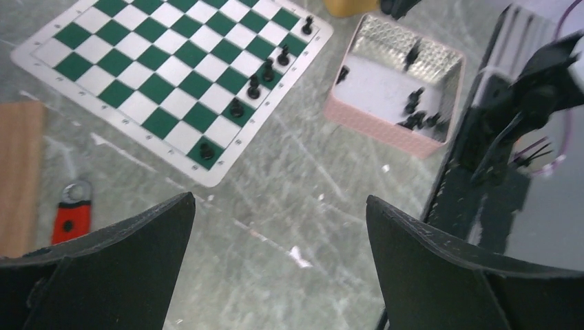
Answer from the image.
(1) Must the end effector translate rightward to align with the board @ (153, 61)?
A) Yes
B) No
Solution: B)
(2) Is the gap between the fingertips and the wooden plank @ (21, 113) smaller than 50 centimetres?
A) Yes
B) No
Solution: A)
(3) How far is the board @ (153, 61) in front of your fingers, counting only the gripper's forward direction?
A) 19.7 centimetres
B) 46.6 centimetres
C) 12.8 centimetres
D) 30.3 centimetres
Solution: D)
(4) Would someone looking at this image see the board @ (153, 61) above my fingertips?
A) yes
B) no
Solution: A)
